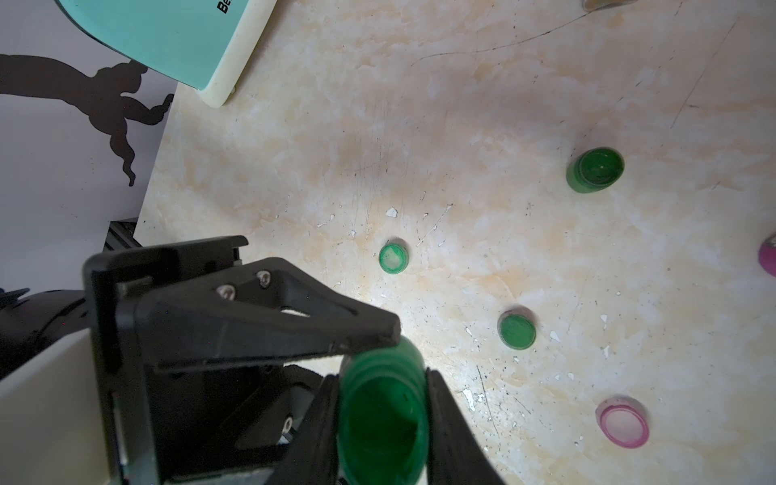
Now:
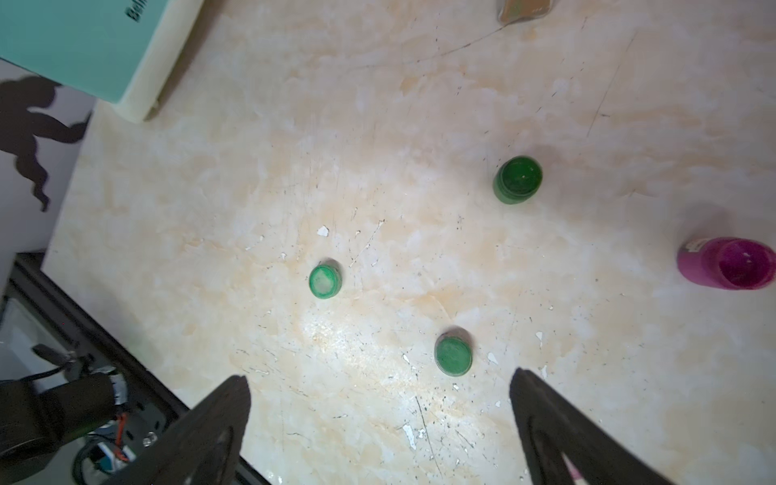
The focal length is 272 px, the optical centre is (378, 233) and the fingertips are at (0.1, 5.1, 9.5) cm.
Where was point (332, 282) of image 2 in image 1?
[401, 259]
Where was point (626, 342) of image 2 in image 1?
[694, 329]
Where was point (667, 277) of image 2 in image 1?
[746, 270]
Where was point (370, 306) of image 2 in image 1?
[436, 283]
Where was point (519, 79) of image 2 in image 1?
[602, 68]
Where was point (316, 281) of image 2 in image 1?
[386, 258]
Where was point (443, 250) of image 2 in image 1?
[511, 234]
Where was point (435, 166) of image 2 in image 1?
[506, 154]
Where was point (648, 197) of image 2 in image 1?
[733, 190]
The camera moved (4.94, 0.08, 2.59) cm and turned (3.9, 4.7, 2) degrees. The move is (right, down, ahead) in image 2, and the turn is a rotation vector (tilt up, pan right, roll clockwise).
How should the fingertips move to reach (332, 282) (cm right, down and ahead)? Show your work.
Match in image 1: (401, 259)
Lens distortion: small
Corrected for the turn = (401, 259) rotated by (-3.9, -4.7, -2) degrees = (380, 277)
Shift in x = 380 - 332 = 48 px
Pixels from centre = 380 - 378 = 2 px
Depth = (focal length * move right - pixels from centre * move ahead) / shift = (272 * 4.94 - 2 * 2.59) / 48 = (1343.68 - 5.18) / 48 = 1338.5 / 48 = 27.9 cm
Right of the camera ~ -4.6 cm
Down from the camera ~ 4.6 cm
From the fingertips = (right, down, depth) - fingertips = (-4.6, 4.6, 27.9) - (0.1, 5.1, 9.5) = (-4.7, -0.5, 18.4) cm
Between the fingers? no
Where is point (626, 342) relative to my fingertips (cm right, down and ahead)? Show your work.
Match in image 1: (694, 329)
Lens distortion: small
Corrected for the turn = (694, 329) rotated by (-3.9, -4.7, -2) degrees = (656, 331)
Shift in x = 656 - 626 = 30 px
Pixels from centre = 656 - 378 = 278 px
Depth = (focal length * move right - pixels from centre * move ahead) / shift = (272 * 4.94 - 278 * 2.59) / 30 = (1343.68 - 720.02) / 30 = 623.66 / 30 = 20.8 cm
Right of the camera ~ 19.0 cm
Down from the camera ~ 7.8 cm
From the fingertips = (right, down, depth) - fingertips = (19.0, 7.8, 20.8) - (0.1, 5.1, 9.5) = (18.9, 2.7, 11.3) cm
Between the fingers? no
